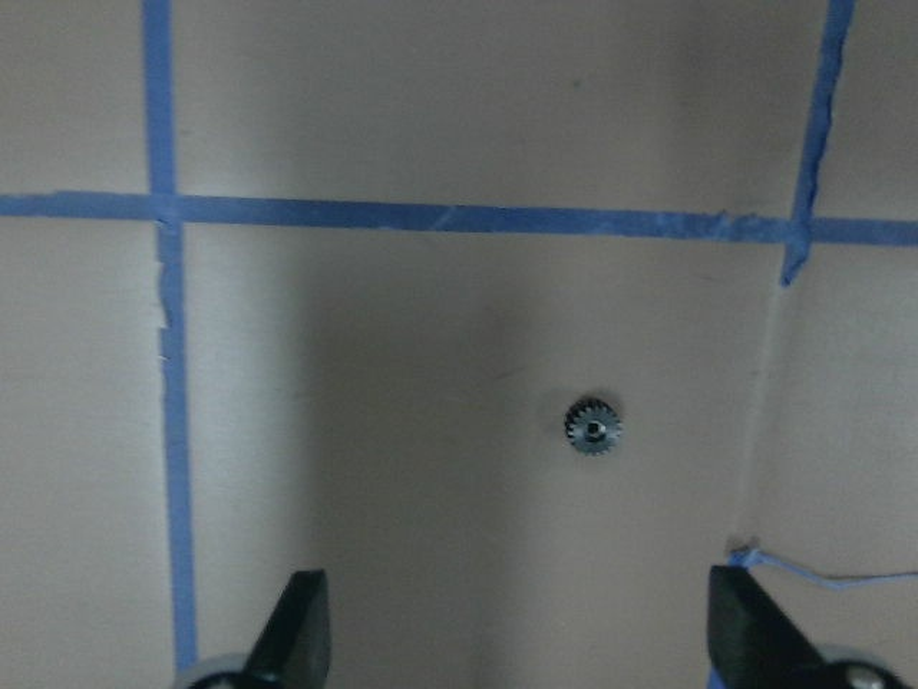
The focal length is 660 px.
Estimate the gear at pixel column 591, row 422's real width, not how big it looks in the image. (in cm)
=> 2.3
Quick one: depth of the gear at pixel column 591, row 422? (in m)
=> 0.258
